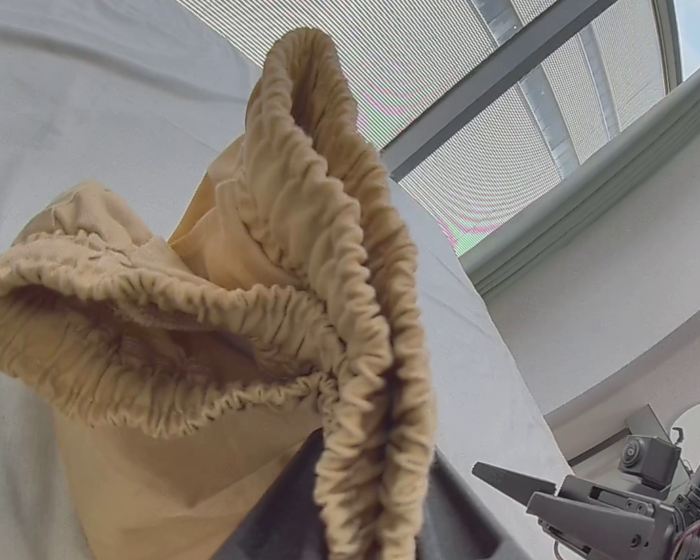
**Question:** Not the pixel distance, the real one: how far is the point at (429, 186) from the point at (439, 99)?
[A] 0.16 metres
[B] 0.25 metres
[C] 0.39 metres
**Answer:** C

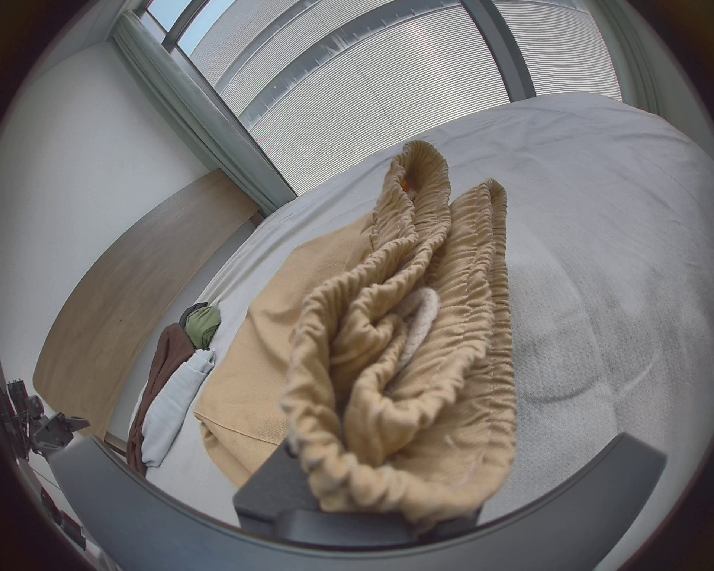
**Question:** Not the pixel distance, the real one: how far is the point at (253, 180) from the point at (444, 119)?
[A] 1.08 metres
[B] 1.74 metres
**Answer:** A

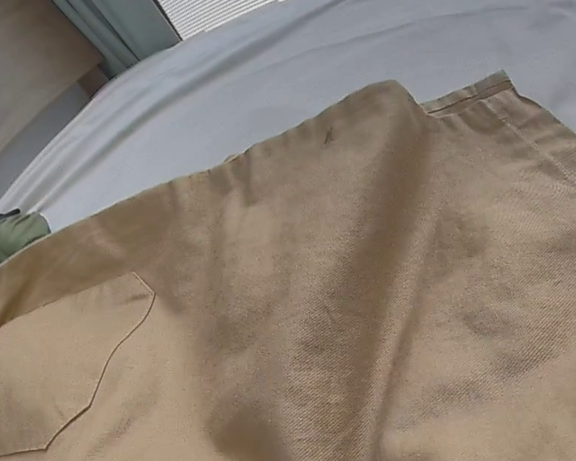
**Question:** Not the pixel distance, the real one: how far is the point at (114, 172) from the point at (180, 415)?
[A] 0.41 metres
[B] 0.20 metres
**Answer:** A

